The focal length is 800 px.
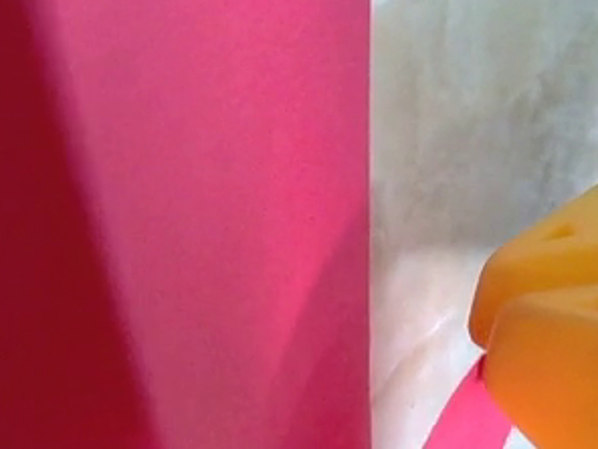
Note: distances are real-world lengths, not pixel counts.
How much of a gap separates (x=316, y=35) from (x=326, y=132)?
13 millimetres

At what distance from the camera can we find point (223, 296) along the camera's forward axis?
0.103m

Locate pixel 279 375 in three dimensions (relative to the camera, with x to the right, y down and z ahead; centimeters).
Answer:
(-0.3, 2.2, 11.4)

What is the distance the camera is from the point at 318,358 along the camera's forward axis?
12.0 centimetres

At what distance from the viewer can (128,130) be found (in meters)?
0.088

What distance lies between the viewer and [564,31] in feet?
0.578

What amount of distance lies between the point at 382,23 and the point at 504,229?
0.063 metres

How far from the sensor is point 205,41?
9.4 cm

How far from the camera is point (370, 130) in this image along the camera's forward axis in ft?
0.414

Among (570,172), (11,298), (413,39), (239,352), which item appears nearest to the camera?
(11,298)

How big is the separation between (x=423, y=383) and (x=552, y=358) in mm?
73

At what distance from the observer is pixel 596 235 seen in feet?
0.308

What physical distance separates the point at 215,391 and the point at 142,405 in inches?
0.46

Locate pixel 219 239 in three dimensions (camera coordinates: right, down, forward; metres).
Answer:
(-0.010, 0.002, 0.101)

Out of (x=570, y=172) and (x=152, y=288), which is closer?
(x=152, y=288)

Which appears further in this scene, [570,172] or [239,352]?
[570,172]

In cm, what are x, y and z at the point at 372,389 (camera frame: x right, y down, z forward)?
(1.3, 2.9, 13.9)

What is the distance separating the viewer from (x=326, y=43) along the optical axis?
0.366 feet

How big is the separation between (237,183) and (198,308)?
0.016 meters

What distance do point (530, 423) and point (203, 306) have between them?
4.2 centimetres

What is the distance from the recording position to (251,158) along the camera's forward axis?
0.103 m

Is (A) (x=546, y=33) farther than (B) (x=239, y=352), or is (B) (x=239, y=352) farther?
(A) (x=546, y=33)

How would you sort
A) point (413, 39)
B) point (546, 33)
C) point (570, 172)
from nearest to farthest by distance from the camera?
point (413, 39), point (546, 33), point (570, 172)
